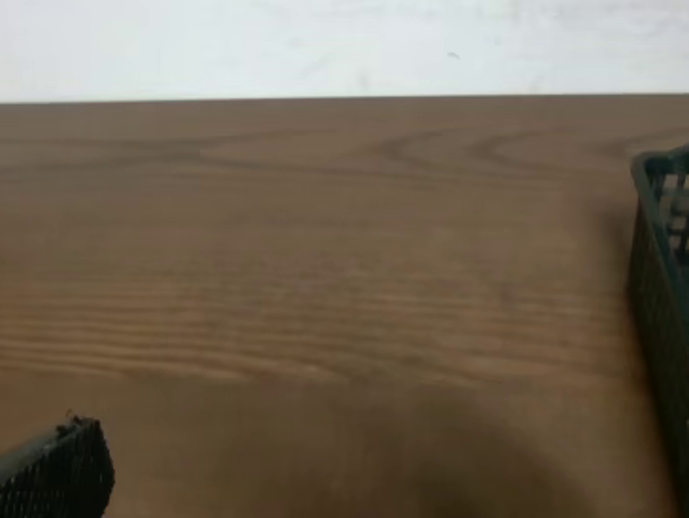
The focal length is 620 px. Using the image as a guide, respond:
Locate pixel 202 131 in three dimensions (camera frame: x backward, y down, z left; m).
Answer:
(-0.600, -0.124, 0.136)

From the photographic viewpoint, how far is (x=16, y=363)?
0.400 m

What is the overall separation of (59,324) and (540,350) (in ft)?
1.028

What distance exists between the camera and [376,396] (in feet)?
1.163

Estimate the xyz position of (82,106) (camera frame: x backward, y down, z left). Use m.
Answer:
(-0.664, -0.162, 0.278)

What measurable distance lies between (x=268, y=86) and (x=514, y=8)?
0.830 ft

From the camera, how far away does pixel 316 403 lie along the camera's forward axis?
0.354 meters

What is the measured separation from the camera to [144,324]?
41.4 centimetres

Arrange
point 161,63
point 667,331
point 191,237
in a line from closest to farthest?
point 667,331, point 191,237, point 161,63

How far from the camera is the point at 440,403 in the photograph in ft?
1.134

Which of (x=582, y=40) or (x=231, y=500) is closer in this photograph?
(x=231, y=500)

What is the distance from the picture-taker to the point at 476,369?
0.361 metres

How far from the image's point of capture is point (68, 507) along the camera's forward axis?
0.302ft

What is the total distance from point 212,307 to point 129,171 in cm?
20.5

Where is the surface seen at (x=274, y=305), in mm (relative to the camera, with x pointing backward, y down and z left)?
(-416, 31, 46)

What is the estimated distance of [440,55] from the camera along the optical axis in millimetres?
580

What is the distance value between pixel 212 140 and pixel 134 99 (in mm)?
137

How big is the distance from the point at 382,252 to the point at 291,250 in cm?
6.7

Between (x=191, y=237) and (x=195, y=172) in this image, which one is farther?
(x=195, y=172)

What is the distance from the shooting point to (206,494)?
320 millimetres

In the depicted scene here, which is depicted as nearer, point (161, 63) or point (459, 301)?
point (459, 301)

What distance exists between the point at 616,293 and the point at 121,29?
51.7 centimetres

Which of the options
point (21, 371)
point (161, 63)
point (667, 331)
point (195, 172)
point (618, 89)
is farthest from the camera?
point (161, 63)
